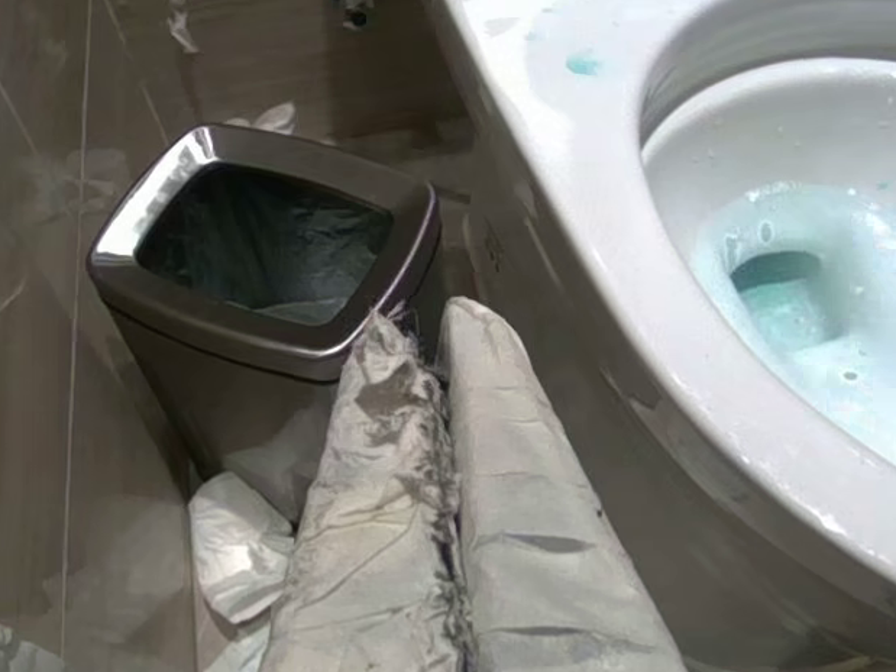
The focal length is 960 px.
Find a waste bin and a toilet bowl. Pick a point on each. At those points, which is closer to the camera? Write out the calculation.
Waste bin: pixel (265, 241), depth ≈ 75.3 cm
Toilet bowl: pixel (870, 207), depth ≈ 58.7 cm
Depths: 58.7 < 75.3
Closer: toilet bowl
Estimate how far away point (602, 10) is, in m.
0.546
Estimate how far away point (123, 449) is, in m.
0.672
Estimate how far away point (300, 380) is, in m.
0.601
